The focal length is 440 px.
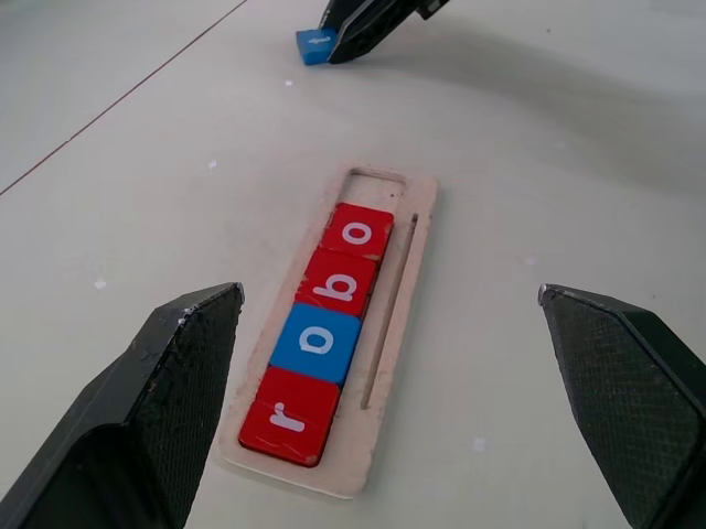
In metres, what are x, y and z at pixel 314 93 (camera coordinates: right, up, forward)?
(-0.025, 0.119, 0.296)

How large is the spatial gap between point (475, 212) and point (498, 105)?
0.10 metres

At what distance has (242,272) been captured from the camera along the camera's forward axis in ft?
0.70

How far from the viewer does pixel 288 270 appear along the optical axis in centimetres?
21.4

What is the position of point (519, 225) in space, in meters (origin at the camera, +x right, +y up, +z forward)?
(0.088, 0.022, 0.228)

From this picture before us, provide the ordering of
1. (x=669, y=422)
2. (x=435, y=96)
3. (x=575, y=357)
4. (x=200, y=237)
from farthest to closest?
(x=435, y=96)
(x=200, y=237)
(x=575, y=357)
(x=669, y=422)

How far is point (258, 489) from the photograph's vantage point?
0.16m

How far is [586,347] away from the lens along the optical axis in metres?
0.08

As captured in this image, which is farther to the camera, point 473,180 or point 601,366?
point 473,180

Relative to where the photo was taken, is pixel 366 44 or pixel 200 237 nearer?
pixel 200 237

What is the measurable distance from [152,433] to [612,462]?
7.5 cm

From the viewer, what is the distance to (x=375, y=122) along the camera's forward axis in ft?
0.91

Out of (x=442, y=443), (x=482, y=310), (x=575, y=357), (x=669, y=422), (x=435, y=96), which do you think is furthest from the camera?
(x=435, y=96)

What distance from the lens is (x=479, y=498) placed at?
15.4 centimetres

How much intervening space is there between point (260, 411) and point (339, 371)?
34mm

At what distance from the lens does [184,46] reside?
334 mm

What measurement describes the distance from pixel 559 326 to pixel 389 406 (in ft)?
0.32

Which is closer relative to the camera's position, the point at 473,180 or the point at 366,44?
the point at 473,180

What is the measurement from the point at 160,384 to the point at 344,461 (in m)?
0.11

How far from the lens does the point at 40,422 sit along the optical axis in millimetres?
172

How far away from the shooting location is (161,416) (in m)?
0.07

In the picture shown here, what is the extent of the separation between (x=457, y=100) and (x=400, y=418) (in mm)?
214

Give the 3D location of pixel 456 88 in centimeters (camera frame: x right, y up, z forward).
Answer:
(7.2, 12.3, 29.7)
